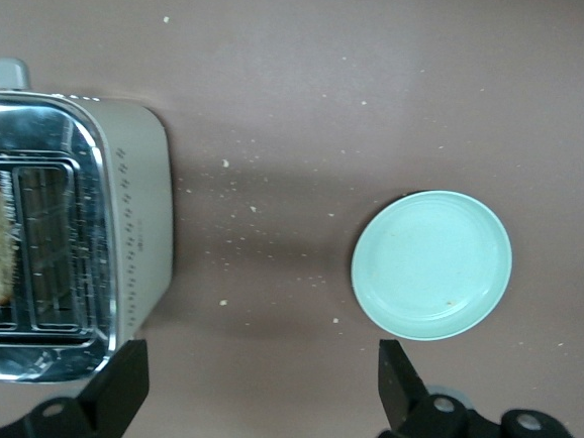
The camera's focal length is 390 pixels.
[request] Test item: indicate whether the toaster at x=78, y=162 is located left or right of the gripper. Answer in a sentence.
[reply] The toaster at x=78, y=162 is positioned to the gripper's left.
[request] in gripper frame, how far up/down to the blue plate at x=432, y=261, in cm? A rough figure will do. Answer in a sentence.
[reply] For the arm to point straight at the blue plate at x=432, y=261, its up/down shift in the gripper's own frame is 5 cm down.
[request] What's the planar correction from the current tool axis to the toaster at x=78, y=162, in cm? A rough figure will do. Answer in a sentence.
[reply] In the tool frame, pointing the fingers straight at the toaster at x=78, y=162 calls for a shift of 15 cm left and 8 cm up.
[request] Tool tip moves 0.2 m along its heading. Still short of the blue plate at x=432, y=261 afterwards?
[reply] yes
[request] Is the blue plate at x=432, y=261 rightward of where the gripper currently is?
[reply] yes
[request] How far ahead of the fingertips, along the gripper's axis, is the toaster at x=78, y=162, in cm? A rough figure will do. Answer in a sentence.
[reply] In the gripper's forward direction, the gap from the tips to the toaster at x=78, y=162 measures 14 cm.
